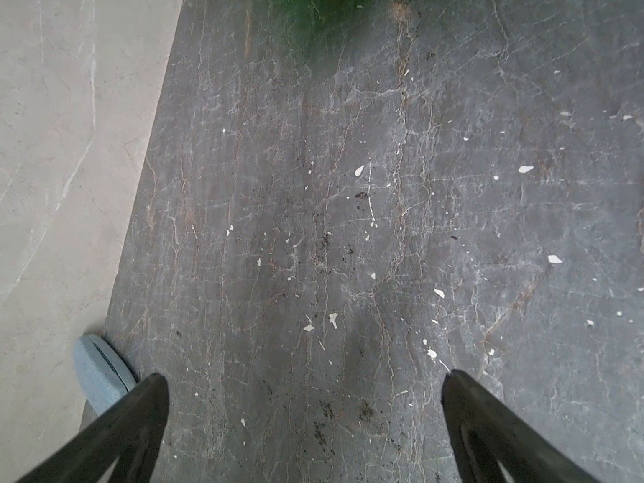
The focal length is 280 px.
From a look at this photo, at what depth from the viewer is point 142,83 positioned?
0.384 m

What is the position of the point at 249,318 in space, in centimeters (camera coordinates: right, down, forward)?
(-7.1, 6.8, 26.7)

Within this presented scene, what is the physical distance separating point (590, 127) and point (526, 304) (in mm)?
96

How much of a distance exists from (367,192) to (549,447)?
172mm

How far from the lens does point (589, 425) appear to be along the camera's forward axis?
0.497ft

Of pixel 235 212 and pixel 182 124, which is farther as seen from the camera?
pixel 182 124

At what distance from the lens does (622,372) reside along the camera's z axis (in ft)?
0.483

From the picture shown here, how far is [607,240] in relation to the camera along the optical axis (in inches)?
6.03

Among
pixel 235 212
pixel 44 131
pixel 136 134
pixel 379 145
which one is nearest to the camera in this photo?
pixel 379 145

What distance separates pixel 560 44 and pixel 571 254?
114 millimetres

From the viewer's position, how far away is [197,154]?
33.0 centimetres

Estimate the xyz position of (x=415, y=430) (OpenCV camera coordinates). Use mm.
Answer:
(60, 114, 190)

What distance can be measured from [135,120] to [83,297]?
256mm

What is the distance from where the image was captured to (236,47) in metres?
0.312

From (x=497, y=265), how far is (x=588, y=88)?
10.2 cm

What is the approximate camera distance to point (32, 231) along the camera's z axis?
1.089 ft

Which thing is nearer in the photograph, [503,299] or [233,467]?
[503,299]

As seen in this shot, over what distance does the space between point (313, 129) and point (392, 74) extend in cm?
7.5

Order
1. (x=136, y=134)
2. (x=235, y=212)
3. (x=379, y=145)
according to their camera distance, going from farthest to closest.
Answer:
1. (x=136, y=134)
2. (x=235, y=212)
3. (x=379, y=145)

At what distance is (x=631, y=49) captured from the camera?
0.154 meters

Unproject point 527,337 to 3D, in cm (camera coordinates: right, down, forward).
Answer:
(11.4, 5.0, 16.6)

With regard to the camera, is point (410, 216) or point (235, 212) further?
point (235, 212)

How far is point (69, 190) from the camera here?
1.149 feet
